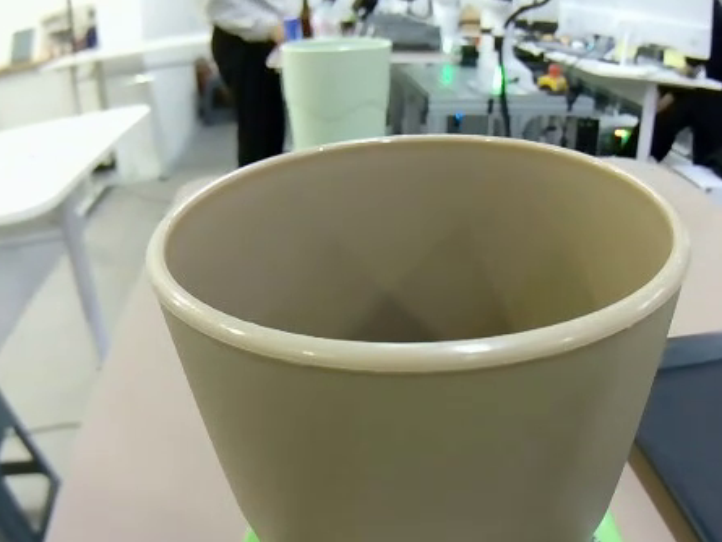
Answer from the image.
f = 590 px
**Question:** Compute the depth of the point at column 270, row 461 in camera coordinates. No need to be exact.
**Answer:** The point at column 270, row 461 sits about 7 cm away.

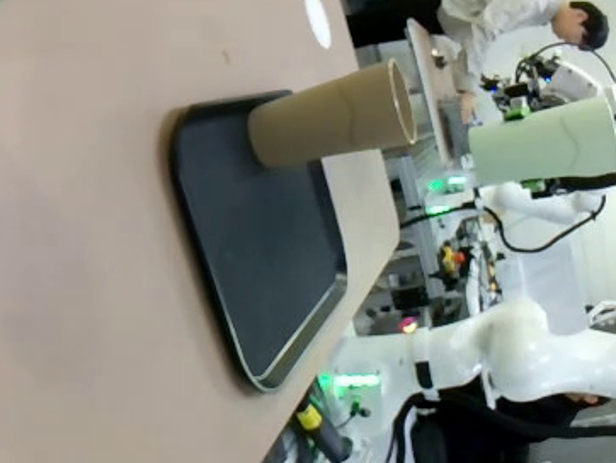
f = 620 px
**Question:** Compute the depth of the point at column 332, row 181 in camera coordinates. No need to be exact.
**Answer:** The point at column 332, row 181 sits about 87 cm away.

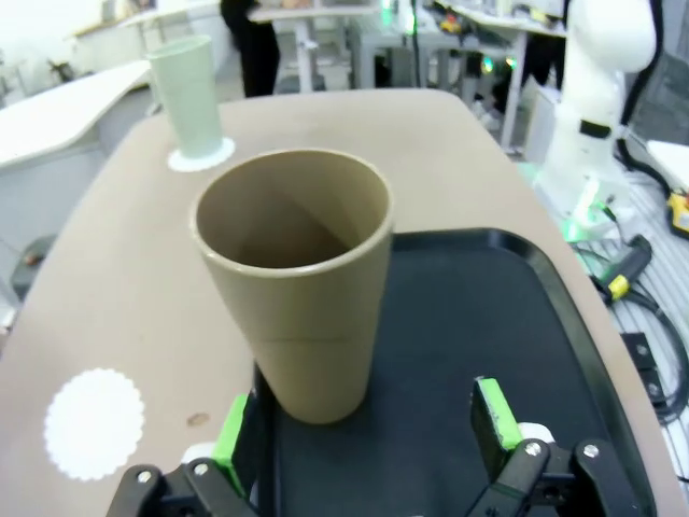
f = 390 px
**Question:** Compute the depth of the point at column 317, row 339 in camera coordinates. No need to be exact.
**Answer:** The point at column 317, row 339 sits about 16 cm away.

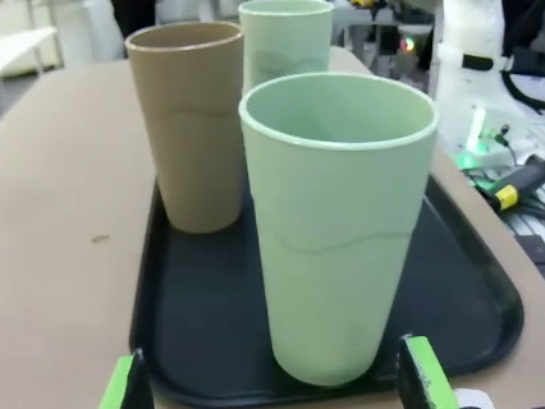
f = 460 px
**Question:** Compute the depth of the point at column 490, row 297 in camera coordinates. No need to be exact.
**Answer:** The point at column 490, row 297 sits about 31 cm away.

